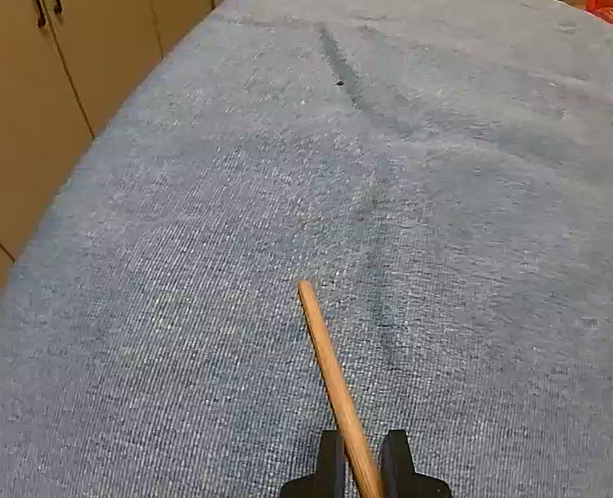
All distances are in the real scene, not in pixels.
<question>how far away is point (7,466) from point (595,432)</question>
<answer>approx 20.6 cm</answer>
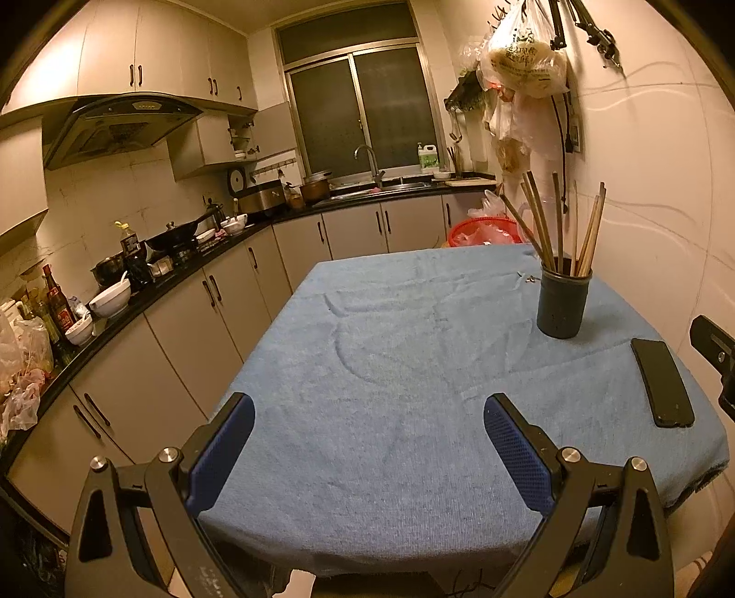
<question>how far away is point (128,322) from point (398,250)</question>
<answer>approx 147.9 cm</answer>
